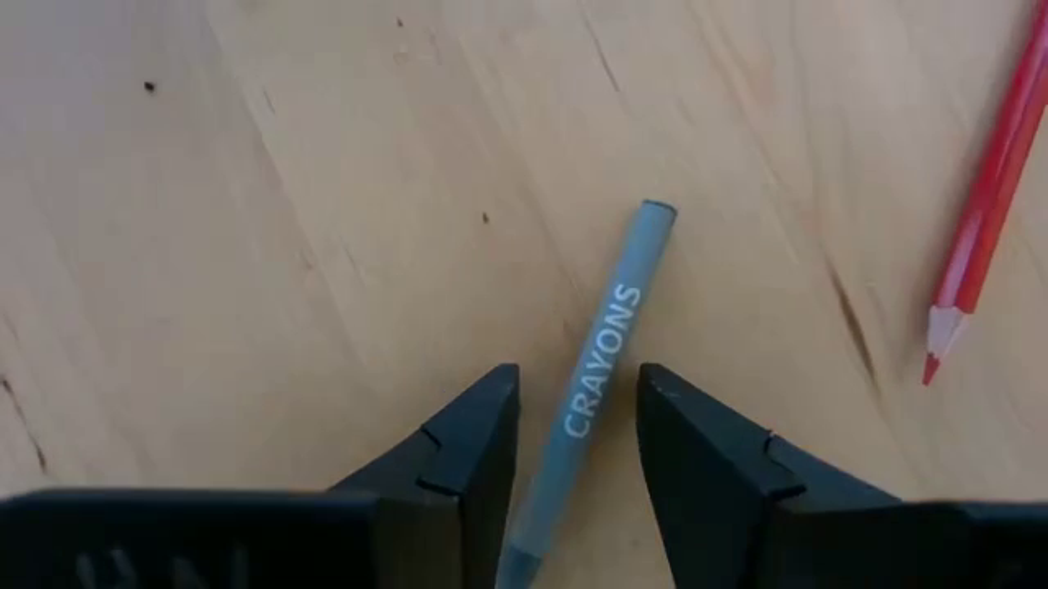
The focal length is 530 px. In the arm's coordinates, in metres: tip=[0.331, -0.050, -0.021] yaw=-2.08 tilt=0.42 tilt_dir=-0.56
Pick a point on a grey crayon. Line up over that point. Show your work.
Grey crayon: at (605, 359)
Spot straight below the gripper: (577, 393)
Offset right in the picture: about 0.004 m
Offset up in the picture: about 0.008 m
Picture right, in the arm's axes = (cos(yaw), sin(yaw)) = (cos(-2.08), sin(-2.08)) = (-0.487, -0.873)
Picture up, in the arm's axes = (-sin(yaw), cos(yaw)) = (0.873, -0.487)
Move = offset right * picture right + offset up * picture up = 0.004 * (-0.487, -0.873) + 0.008 * (0.873, -0.487) = (0.005, -0.007) m
Goal = tip + move = (0.331, -0.050) + (0.005, -0.007) = (0.336, -0.057) m
Length of the move = sqrt(0.005^2 + (-0.007)^2) = 0.009 m
Lined up before the move (within 0.02 m)? 0.009 < 0.02, so yes
